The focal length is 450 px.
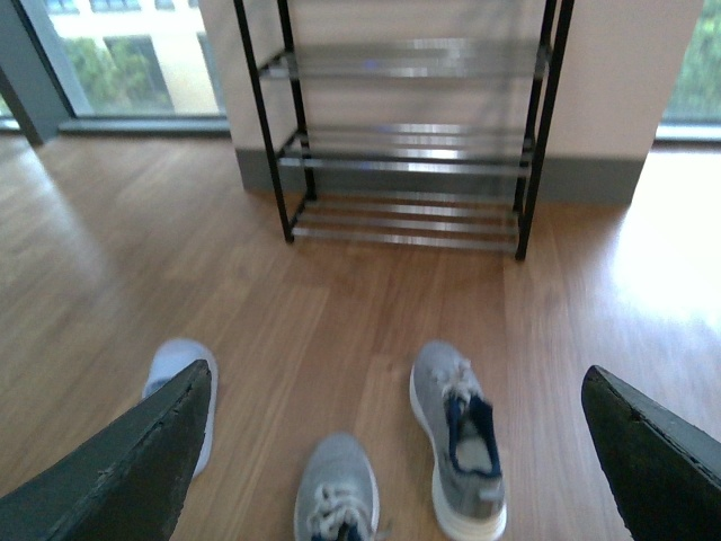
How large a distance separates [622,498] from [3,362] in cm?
99.7

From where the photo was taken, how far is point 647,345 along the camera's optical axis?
72.0 cm

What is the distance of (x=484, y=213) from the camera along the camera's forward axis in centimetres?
108.5

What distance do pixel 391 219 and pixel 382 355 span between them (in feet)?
1.403

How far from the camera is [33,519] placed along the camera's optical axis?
0.187ft

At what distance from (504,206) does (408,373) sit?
1.910 feet

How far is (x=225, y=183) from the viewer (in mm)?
1272

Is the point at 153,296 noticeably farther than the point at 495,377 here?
Yes

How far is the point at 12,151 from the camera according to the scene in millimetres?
1562

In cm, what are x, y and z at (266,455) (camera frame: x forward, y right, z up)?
(63.0, -13.3, -25.4)

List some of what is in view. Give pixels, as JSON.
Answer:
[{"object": "rack", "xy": [406, 135]}]

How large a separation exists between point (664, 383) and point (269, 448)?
588 millimetres

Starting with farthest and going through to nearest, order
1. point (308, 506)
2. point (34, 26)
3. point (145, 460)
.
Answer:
point (34, 26) → point (308, 506) → point (145, 460)

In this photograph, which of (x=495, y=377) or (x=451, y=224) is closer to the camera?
(x=495, y=377)

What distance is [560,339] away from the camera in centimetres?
74.0

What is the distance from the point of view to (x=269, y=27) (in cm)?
94.2

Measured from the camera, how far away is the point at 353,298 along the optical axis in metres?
0.853

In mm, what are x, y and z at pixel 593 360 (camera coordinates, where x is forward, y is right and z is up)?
(704, 367, -133)
